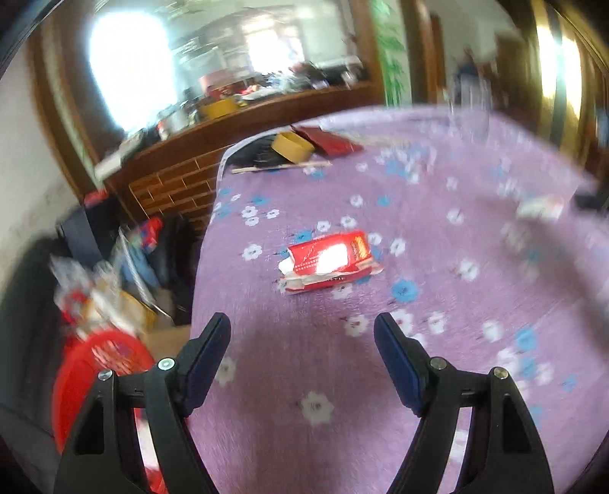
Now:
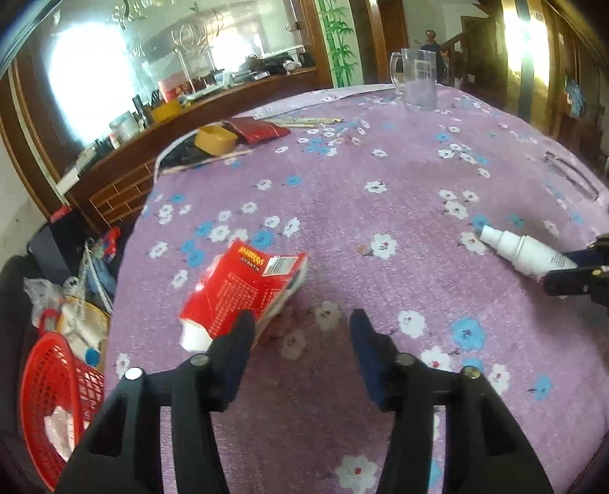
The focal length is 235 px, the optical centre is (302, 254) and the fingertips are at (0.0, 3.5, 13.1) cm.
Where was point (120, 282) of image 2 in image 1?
[204, 279]
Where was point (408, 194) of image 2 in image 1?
[481, 226]
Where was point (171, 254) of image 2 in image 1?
[269, 258]
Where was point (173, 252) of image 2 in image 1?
[271, 256]
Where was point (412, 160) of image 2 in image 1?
[479, 193]
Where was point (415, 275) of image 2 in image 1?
[493, 294]
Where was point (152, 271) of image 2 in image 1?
[249, 273]
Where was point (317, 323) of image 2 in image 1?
[429, 329]
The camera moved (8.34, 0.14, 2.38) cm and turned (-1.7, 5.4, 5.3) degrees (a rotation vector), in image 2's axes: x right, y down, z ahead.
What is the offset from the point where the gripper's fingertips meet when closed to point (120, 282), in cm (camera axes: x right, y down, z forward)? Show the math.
In image 1: (204, 279)
Lens distortion: too large to triangulate
Depth ≈ 21.8 cm
Right of the camera ≈ -22.0 cm
Down from the camera ≈ 3.4 cm
Offset = (right, down, depth) - fingertips = (-22.0, 3.4, 21.8) - (0.0, 3.5, 13.1) = (-22.0, -0.1, 8.7) cm
Between the fingers? no
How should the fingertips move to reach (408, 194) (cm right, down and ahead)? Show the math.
In image 1: (481, 226)
Lens distortion: too large to triangulate
Depth ≈ 21.8 cm
Right of the camera ≈ 10.9 cm
Down from the camera ≈ -6.2 cm
Offset = (right, down, depth) - fingertips = (10.9, -6.2, 21.8) - (0.0, 3.5, 13.1) = (10.9, -9.7, 8.7) cm
Between the fingers? no
